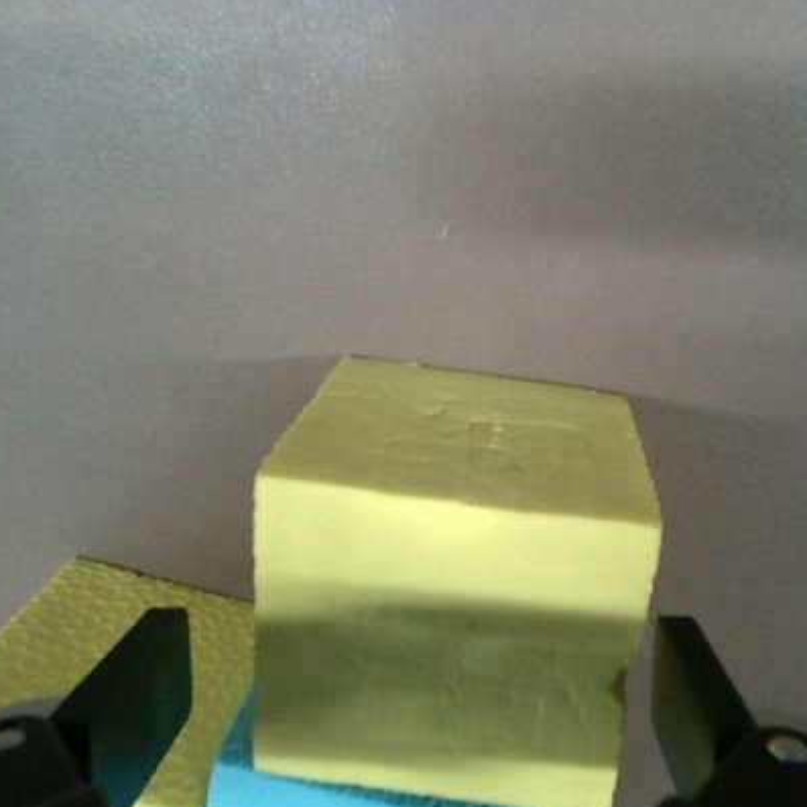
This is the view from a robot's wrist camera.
Q: Compute the x-y correction (end-effector frame, no approach) needed to point the gripper at the yellow block at 458,523. Use centimetres. Just the number. Count right and down as positive.
A: 0.8, -4.1
